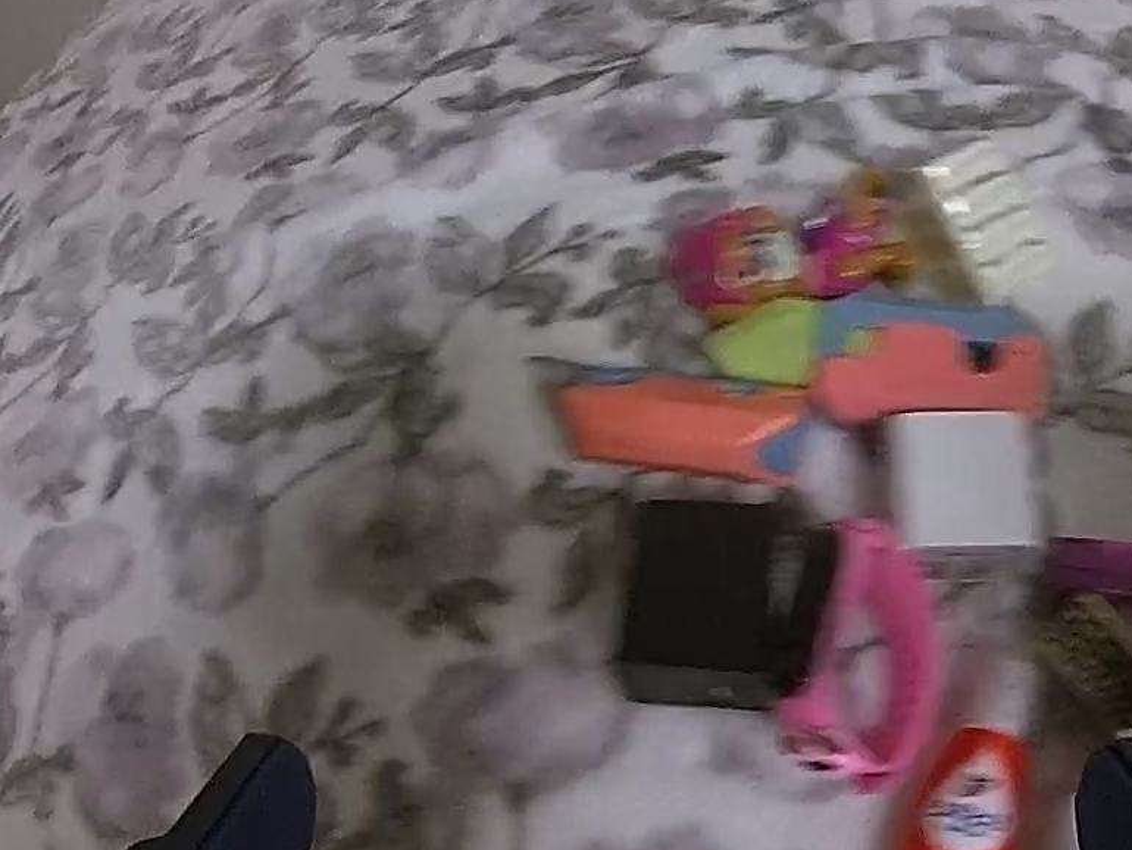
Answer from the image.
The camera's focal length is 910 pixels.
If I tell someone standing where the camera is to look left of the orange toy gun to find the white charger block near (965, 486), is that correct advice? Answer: no
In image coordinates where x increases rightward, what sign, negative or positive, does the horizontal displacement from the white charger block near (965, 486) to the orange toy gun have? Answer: negative
